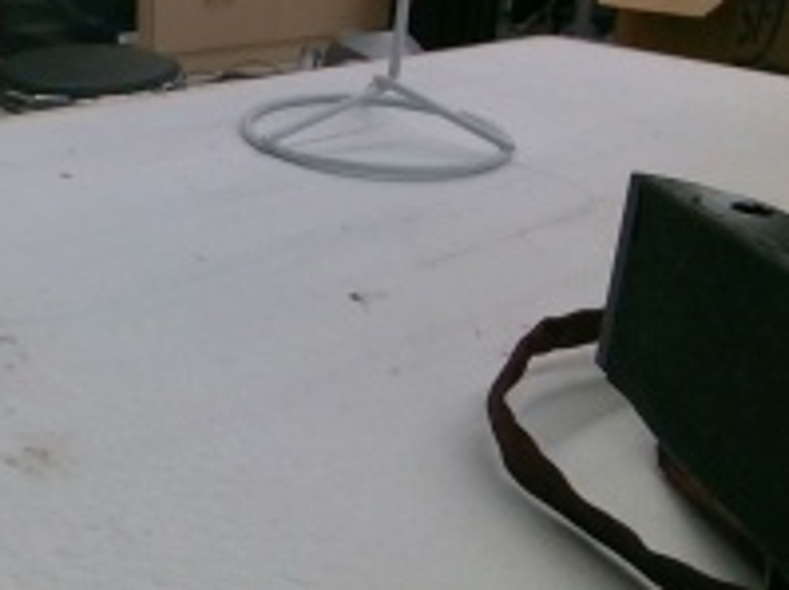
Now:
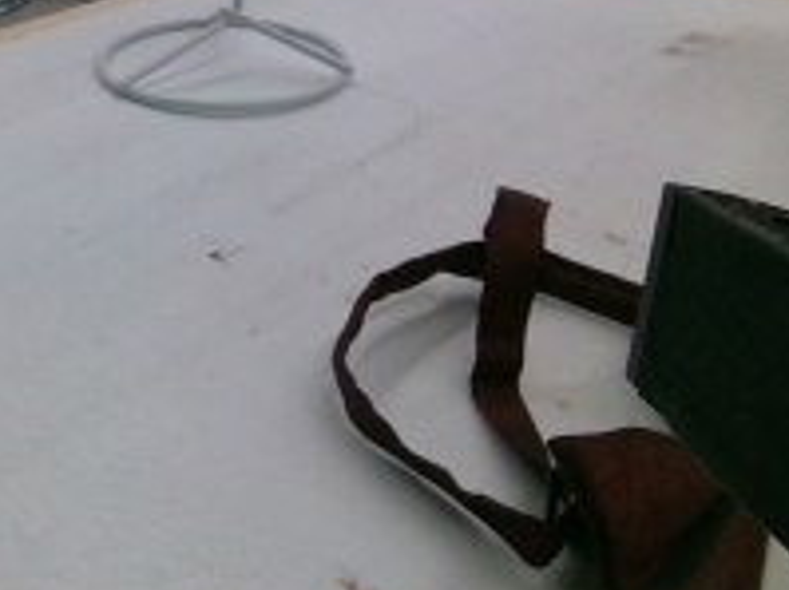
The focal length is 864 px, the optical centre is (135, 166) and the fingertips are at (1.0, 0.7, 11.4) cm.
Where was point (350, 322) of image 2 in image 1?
[509, 366]
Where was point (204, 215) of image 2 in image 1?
[345, 260]
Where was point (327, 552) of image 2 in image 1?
out of view
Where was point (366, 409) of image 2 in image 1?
[530, 451]
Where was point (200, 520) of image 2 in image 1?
[322, 546]
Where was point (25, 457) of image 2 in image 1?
[131, 455]
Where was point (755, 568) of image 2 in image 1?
out of view
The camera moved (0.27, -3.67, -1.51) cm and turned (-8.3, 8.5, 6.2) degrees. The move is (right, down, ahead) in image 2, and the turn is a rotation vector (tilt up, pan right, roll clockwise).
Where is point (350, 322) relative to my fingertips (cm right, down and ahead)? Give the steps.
Match in image 1: (509, 366)
Lens distortion: small
Corrected for the turn = (509, 366) rotated by (8.3, -8.5, -6.2) degrees = (371, 199)
Disparity in y = 199 − 322 = -123 px
Pixels from centre = 199 − 166 = 33 px
Depth = (focal length × move down − pixels from centre × move ahead) / disparity = (864 × (-3.67) − 33 × (-1.51)) / (-123) = (-3170.88 − (-49.83)) / (-123) = -3121.05 / (-123) = 25.4 cm
Right of the camera = (x − centre x) × depth / focal length = (350 − 135) × 25.4 / 864 = 6.3 cm
Down from the camera = (y − centre y) × depth / focal length = (322 − 166) × 25.4 / 864 = 4.6 cm
From the fingertips = (right, down, depth) − fingertips = (6.3, 4.6, 25.4) − (1.0, 0.7, 11.4) = (5.3, 3.9, 14.0) cm
Between the fingers? no
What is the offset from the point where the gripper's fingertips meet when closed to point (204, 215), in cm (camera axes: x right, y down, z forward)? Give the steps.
Match in image 1: (345, 260)
Lens distortion: small
Corrected for the turn = (345, 260) rotated by (8.3, -8.5, -6.2) degrees = (214, 118)
Disparity in y = 118 − 215 = -97 px
Pixels from centre = 118 − 166 = -48 px
Depth = (focal length × move down − pixels from centre × move ahead) / disparity = (864 × (-3.67) − (-48) × (-1.51)) / (-97) = (-3170.88 − 72.48) / (-97) = -3243.36 / (-97) = 33.4 cm
Right of the camera = (x − centre x) × depth / focal length = (204 − 135) × 33.4 / 864 = 2.7 cm
Down from the camera = (y − centre y) × depth / focal length = (215 − 166) × 33.4 / 864 = 1.9 cm
From the fingertips = (right, down, depth) − fingertips = (2.7, 1.9, 33.4) − (1.0, 0.7, 11.4) = (1.7, 1.2, 22.0) cm
Between the fingers? no
